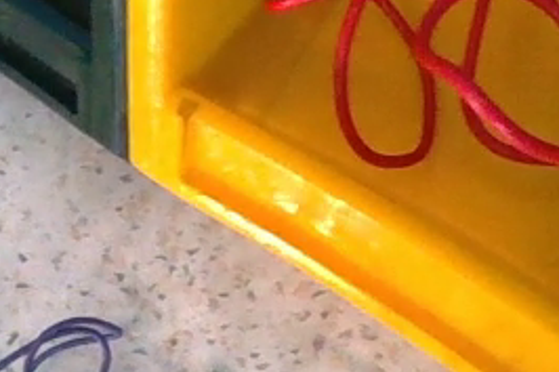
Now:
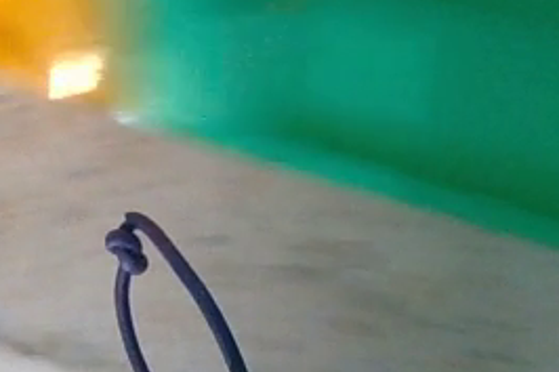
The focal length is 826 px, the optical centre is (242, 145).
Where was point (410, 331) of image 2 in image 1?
out of view
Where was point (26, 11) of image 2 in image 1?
out of view
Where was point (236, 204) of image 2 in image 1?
out of view
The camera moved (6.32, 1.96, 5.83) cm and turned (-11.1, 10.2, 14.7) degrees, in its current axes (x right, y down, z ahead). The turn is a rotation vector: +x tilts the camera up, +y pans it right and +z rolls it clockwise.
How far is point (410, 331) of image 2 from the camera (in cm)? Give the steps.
In image 1: out of view, so can't triangulate
Depth by eye: about 12.6 cm
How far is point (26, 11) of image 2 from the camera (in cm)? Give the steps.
In image 1: out of view, so can't triangulate
Depth by eye: about 9.6 cm
